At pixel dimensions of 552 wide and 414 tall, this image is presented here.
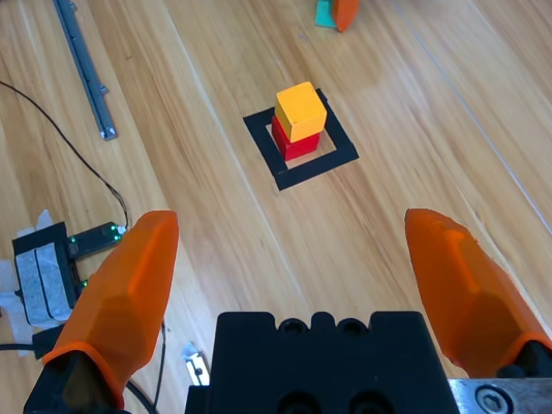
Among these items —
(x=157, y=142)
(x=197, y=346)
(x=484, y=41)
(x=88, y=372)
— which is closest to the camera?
(x=88, y=372)

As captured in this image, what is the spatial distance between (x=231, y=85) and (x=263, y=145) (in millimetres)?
90

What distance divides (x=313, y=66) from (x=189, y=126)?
6.82 inches

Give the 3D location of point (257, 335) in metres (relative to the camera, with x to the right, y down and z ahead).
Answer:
(-0.004, 0.025, 0.081)

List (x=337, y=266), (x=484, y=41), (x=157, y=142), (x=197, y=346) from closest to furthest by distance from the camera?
(x=197, y=346), (x=337, y=266), (x=157, y=142), (x=484, y=41)

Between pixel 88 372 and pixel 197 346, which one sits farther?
pixel 197 346

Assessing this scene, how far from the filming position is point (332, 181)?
0.463 m

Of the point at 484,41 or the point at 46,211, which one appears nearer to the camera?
the point at 46,211

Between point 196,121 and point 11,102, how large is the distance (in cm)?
22.3

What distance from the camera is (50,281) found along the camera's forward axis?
1.312 ft

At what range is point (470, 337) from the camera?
10.9 cm

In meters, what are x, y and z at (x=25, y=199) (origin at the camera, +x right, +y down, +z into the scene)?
(-0.277, -0.008, 0.444)

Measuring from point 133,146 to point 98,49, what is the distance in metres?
0.147

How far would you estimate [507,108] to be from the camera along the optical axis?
498 mm

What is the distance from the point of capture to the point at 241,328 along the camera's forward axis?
82 millimetres

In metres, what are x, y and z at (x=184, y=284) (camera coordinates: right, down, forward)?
(-0.095, 0.081, 0.423)

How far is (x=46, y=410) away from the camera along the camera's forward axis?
0.075 metres

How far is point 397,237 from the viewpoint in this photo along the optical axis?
44.5cm

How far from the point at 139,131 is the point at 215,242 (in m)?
0.162

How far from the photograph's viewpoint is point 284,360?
0.247 ft

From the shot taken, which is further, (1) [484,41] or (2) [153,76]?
(1) [484,41]

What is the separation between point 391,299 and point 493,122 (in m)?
0.258

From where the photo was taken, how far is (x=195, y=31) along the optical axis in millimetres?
519
